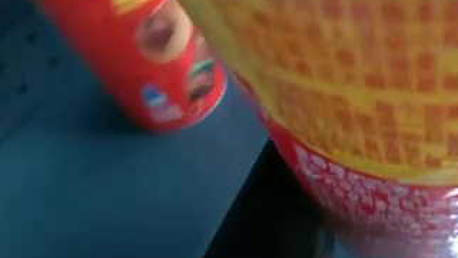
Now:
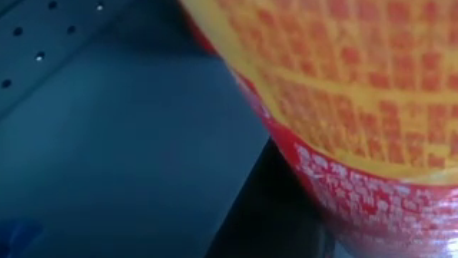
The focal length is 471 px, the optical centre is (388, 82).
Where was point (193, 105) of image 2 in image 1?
[165, 157]
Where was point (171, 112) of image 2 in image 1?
[141, 166]
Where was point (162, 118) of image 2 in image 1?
[133, 173]
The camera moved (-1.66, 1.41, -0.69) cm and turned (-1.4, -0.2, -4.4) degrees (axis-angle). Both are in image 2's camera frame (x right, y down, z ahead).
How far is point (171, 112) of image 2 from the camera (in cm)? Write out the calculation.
Same point in image 1: (141, 166)
Lens distortion: small
Corrected for the turn = (141, 166) rotated by (1.4, 0.2, 4.4) degrees = (139, 135)
Shift in x = 139 - 171 = -32 px
Pixels from centre = 139 - 388 = -249 px
Depth = (focal length · move right - pixels from centre · move ahead) / shift = (471 · (-1.66) - (-249) · (-0.69)) / (-32) = (-781.86 - 171.81) / (-32) = -953.67 / (-32) = 29.8 cm
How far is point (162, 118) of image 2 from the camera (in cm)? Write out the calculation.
Same point in image 1: (133, 173)
Lens distortion: small
Corrected for the turn = (133, 173) rotated by (1.4, 0.2, 4.4) degrees = (130, 141)
Shift in x = 130 - 162 = -32 px
Pixels from centre = 130 - 388 = -258 px
Depth = (focal length · move right - pixels from centre · move ahead) / shift = (471 · (-1.66) - (-258) · (-0.69)) / (-32) = (-781.86 - 178.02) / (-32) = -959.88 / (-32) = 30.0 cm
